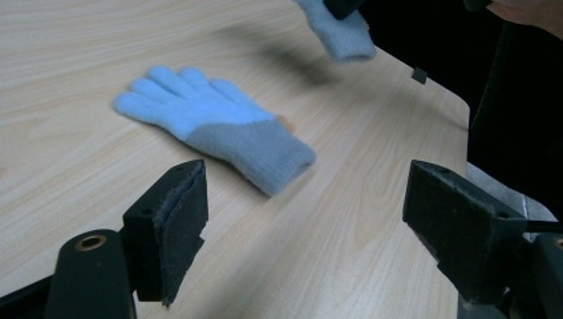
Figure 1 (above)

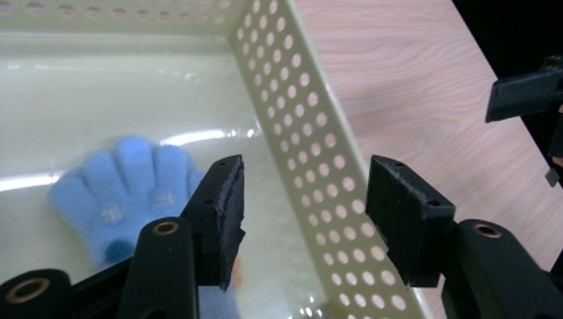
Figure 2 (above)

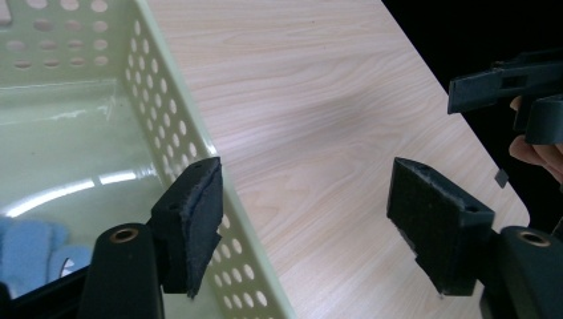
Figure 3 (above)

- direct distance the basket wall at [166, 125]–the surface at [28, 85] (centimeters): 11
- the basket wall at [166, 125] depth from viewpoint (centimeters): 19
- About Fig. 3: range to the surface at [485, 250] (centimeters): 7
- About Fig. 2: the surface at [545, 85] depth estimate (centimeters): 17
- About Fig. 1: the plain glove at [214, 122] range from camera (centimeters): 19
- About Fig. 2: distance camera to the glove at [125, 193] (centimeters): 17
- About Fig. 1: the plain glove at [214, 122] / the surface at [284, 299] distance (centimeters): 11
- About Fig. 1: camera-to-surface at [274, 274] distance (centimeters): 15
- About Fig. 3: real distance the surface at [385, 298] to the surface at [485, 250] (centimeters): 24
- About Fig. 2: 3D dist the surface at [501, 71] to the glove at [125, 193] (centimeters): 72
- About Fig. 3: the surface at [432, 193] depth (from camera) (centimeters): 8
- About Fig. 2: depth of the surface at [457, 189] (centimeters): 36
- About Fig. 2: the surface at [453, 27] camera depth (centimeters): 52
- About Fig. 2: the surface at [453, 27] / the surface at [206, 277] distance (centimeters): 62
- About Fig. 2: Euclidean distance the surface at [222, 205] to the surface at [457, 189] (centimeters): 37
